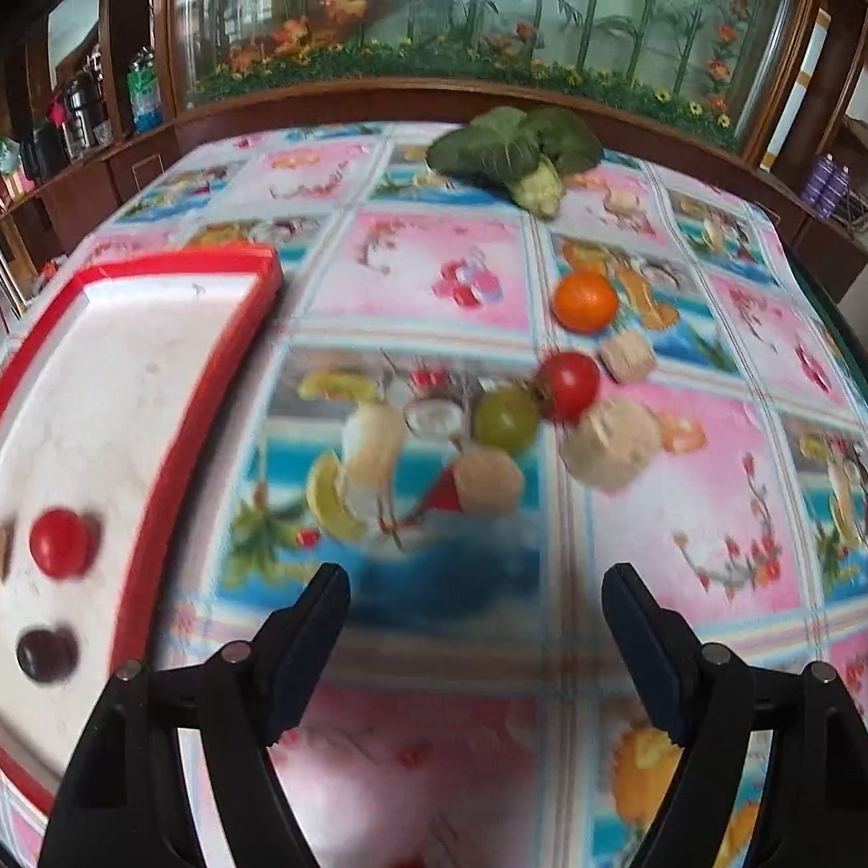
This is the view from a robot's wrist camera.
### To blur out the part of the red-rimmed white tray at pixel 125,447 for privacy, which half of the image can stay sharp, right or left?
right

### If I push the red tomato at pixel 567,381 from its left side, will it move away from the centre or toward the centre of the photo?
away from the centre

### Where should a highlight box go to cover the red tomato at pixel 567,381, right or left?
right

